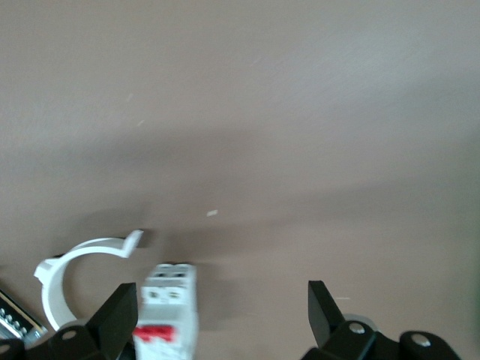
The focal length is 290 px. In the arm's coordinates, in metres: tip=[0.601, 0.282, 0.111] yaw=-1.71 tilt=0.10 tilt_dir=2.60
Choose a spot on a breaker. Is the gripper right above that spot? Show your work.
Breaker: pixel (169, 307)
Spot straight below the gripper: (233, 219)
Error right in the image ≈ -0.052 m
Error up in the image ≈ -0.061 m
Image right, in the arm's axes = (cos(yaw), sin(yaw)) = (cos(-1.71), sin(-1.71)) = (-0.139, -0.990)
Image up, in the arm's axes = (-sin(yaw), cos(yaw)) = (0.990, -0.139)
Move = error right × image right + error up × image up = -0.052 × (-0.139, -0.990) + (-0.061) × (0.990, -0.139) = (-0.053, 0.060) m
New position = tip + move = (0.601, 0.282) + (-0.053, 0.060) = (0.548, 0.342) m
Length of the move = √((-0.053)² + 0.060²) = 0.080 m
Lined up (within 0.02 m)? 0.080 ≥ 0.02, so no
